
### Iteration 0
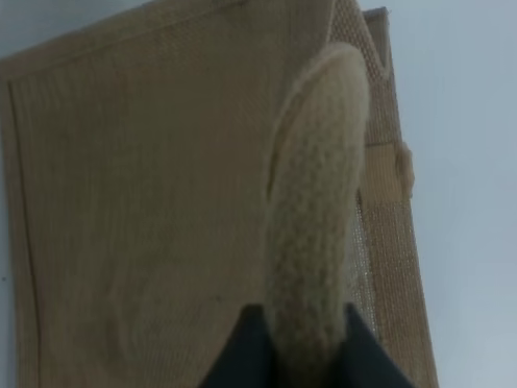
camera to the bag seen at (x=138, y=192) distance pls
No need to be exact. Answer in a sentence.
It's 411 millimetres away.


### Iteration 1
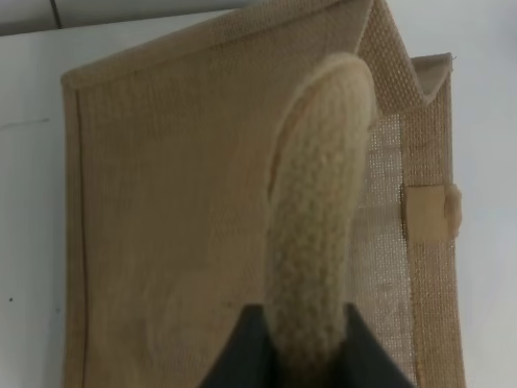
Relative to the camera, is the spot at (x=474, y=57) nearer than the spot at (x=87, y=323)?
No

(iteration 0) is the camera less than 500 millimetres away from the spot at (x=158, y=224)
Yes

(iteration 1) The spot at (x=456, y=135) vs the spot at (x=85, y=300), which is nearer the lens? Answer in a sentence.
The spot at (x=85, y=300) is closer.

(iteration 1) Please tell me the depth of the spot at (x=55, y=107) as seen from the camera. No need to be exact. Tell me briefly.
Maybe 500 millimetres.

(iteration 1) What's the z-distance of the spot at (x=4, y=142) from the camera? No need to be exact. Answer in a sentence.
I'd say 488 millimetres.

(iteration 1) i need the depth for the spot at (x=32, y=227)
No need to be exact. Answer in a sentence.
The spot at (x=32, y=227) sits about 478 millimetres away.

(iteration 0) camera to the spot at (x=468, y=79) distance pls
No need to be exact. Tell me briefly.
Depth: 489 millimetres.

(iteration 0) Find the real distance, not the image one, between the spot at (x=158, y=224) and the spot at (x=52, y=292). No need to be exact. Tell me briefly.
Looks like 91 millimetres.

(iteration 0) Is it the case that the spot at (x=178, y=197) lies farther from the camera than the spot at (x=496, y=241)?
No

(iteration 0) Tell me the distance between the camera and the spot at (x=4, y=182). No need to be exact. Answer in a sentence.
It's roughly 457 millimetres from the lens.

